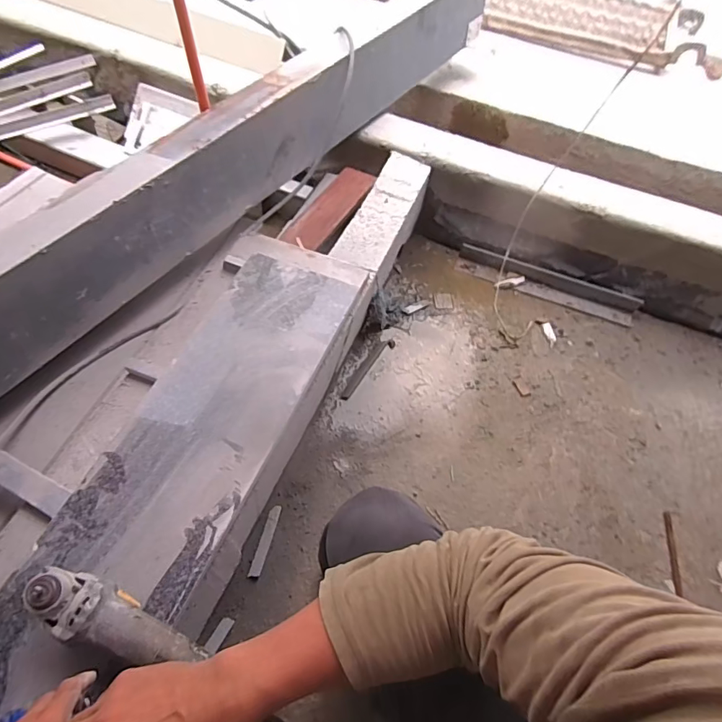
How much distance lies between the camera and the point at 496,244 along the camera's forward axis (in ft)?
4.162

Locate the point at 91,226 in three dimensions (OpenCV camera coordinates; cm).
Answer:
(-43.0, -20.7, 68.5)

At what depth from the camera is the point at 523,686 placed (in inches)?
9.93

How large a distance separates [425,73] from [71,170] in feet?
3.365

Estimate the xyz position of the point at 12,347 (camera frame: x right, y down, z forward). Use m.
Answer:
(-0.547, -0.018, 0.640)

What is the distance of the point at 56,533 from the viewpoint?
0.525m

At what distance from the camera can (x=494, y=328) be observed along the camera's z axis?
1.196m

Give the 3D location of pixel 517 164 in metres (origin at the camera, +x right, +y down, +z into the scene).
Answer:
(0.351, -0.440, 1.143)

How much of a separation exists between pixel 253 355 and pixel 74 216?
0.347 m

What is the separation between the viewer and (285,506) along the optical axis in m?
0.849

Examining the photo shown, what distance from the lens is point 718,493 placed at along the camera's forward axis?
1.010 metres

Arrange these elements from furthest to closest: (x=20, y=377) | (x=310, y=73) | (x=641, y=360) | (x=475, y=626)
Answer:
(x=641, y=360) → (x=310, y=73) → (x=20, y=377) → (x=475, y=626)

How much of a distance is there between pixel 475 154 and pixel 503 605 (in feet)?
3.646

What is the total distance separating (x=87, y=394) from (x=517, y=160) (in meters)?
1.064

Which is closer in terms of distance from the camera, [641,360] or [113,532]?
[113,532]

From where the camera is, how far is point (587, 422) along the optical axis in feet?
3.520

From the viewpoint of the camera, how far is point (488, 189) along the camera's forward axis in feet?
3.906

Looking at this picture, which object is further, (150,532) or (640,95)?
(640,95)

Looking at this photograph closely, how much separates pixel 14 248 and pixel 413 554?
70.1 cm

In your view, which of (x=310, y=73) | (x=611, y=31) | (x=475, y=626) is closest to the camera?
(x=475, y=626)

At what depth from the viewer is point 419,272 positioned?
50.62 inches

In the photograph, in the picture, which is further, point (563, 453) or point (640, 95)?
point (640, 95)

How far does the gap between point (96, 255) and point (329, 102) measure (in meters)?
0.615
